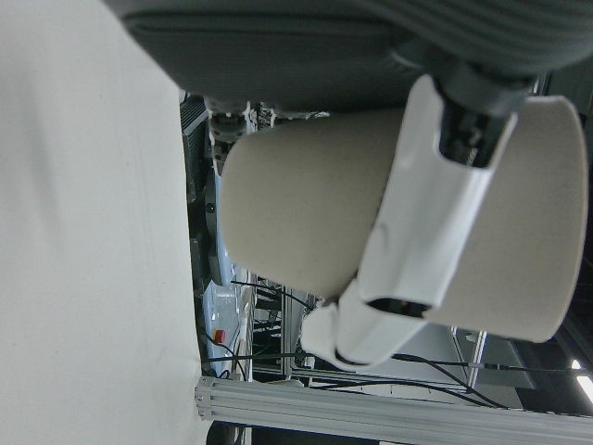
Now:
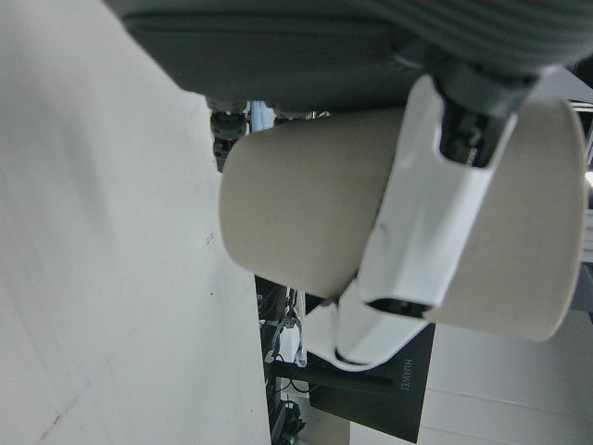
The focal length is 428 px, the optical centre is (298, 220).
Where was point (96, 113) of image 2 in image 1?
[84, 432]
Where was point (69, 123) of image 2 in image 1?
out of view
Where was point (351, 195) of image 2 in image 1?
moved
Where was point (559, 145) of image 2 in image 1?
moved
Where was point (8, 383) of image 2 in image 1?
out of view
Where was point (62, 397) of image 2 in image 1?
out of view
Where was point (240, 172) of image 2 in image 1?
moved
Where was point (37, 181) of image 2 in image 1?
out of view
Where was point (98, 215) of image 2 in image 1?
out of view
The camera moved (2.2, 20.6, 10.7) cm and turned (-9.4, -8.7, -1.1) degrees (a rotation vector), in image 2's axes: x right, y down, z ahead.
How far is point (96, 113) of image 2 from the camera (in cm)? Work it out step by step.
Same point in image 1: (84, 432)
Lens distortion: small
Without the rotation = (84, 432) rotated by (9.4, 8.7, 1.1) degrees = (167, 338)
Parallax in y = 338 - 113 = 225 px
Pixels from centre = 338 - 220 = 118 px
Depth = (focal length * move down - pixels from centre * move ahead) / parallax = (428 * 20.6 - 118 * 10.7) / 225 = (8816.8 - 1262.6) / 225 = 7554.2 / 225 = 33.6 cm
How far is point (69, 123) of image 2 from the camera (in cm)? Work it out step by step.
Same point in image 1: out of view, so can't triangulate
Estimated depth: about 31.1 cm
